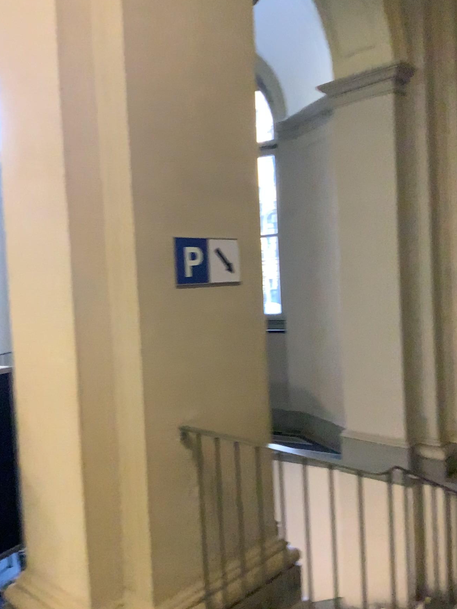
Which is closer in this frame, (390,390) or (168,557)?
(168,557)

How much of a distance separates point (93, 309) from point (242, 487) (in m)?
1.18

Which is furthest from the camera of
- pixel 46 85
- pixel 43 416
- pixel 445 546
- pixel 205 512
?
pixel 445 546

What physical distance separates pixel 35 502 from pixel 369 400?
292 cm

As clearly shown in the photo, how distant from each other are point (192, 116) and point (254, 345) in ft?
3.78

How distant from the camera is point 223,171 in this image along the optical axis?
268cm

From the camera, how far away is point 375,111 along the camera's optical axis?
14.4 feet

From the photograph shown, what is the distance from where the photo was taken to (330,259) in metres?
4.83

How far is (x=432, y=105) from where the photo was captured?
14.5ft

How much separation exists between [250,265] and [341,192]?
213 centimetres

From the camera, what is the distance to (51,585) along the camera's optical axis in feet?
7.93

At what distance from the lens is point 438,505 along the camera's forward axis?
4329 mm

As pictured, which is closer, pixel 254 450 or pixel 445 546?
pixel 254 450

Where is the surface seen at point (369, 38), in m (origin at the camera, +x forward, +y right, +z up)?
(4.33, 1.11, 2.08)

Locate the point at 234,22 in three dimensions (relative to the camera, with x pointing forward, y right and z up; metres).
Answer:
(2.72, 0.03, 1.39)

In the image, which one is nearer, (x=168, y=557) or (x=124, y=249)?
(x=124, y=249)

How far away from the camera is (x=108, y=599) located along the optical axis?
2.36 metres

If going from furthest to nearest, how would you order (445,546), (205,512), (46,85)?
(445,546) → (205,512) → (46,85)

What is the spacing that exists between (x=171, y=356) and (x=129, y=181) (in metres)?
0.76

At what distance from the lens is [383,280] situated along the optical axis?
4.49 metres

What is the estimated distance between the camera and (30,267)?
2394mm

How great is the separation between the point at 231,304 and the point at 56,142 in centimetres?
109

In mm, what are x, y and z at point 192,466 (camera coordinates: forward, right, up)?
(2496, -162, -725)
